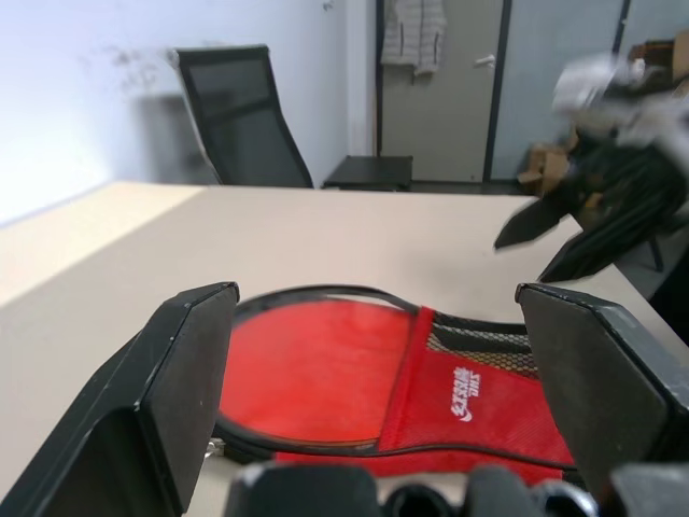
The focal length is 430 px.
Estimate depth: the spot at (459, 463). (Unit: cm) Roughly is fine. About 24cm from the camera.
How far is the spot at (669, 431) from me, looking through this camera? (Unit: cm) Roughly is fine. Depth: 6cm.
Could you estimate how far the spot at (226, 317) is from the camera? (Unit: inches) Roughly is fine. 4in or so.
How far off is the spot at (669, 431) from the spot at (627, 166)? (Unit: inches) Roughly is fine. Just about 9in.
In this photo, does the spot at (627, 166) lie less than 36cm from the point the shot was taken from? Yep
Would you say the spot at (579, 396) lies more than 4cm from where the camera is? Yep
